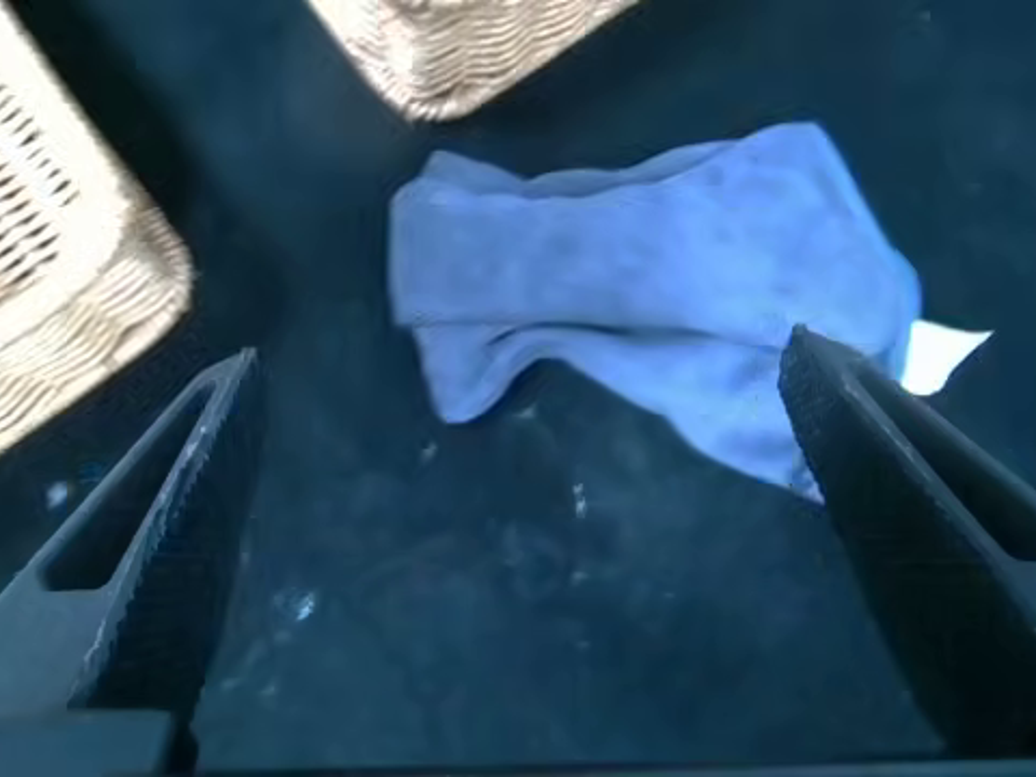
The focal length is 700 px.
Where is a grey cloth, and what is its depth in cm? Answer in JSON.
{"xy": [646, 270], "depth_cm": 21.9}
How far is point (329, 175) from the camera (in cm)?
25.6
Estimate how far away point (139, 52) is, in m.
0.256
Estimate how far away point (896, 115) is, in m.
0.281
